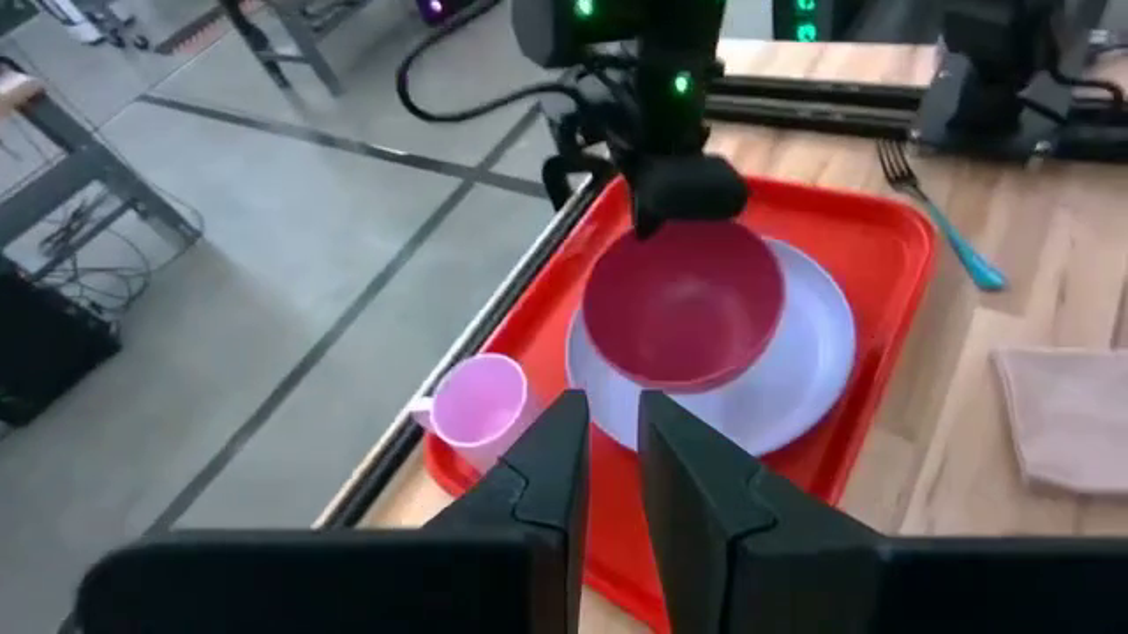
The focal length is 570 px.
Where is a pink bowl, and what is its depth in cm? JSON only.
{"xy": [682, 293], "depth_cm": 46.8}
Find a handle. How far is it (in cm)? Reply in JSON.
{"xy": [989, 279], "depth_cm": 49.9}
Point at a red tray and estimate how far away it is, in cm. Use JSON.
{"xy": [864, 235], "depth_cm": 57.2}
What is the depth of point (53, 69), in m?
4.013
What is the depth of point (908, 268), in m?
0.530
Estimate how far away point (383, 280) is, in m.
2.178
